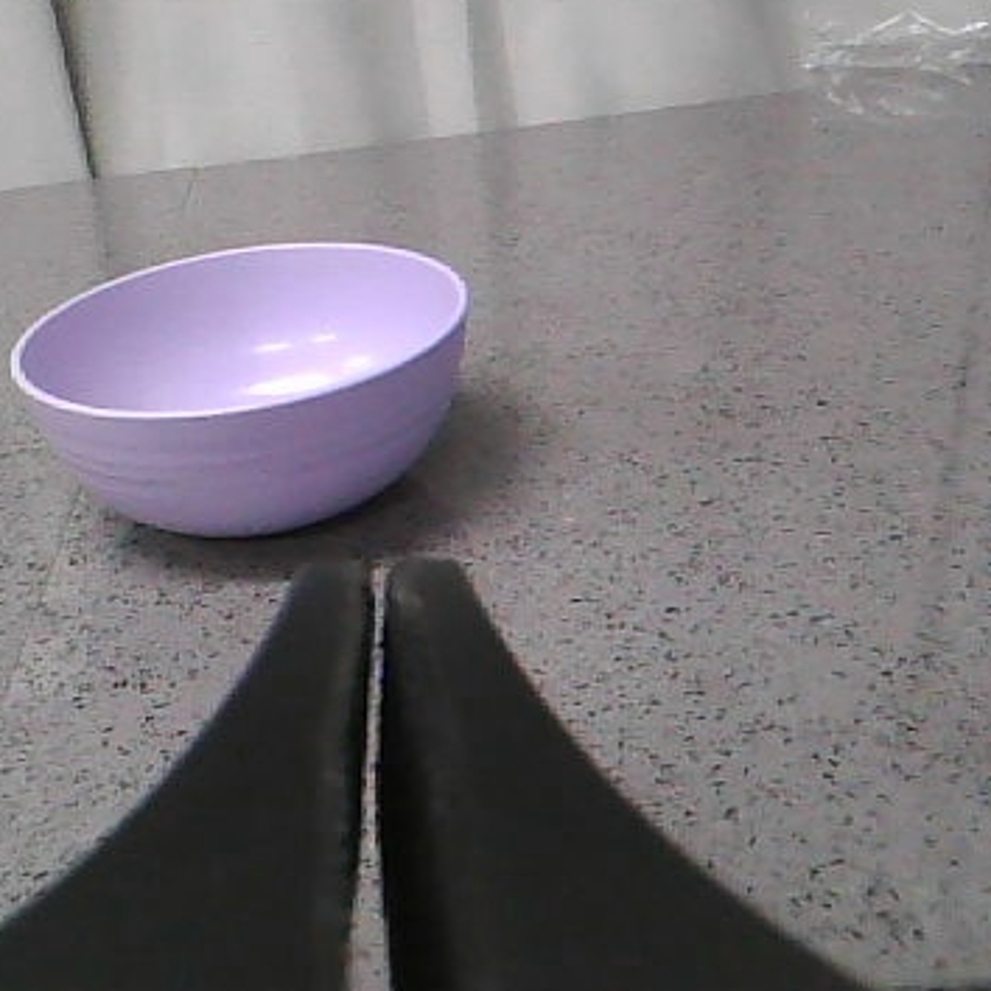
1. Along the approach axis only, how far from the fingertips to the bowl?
Approximately 22.3cm
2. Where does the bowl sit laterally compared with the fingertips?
Left 1.0cm
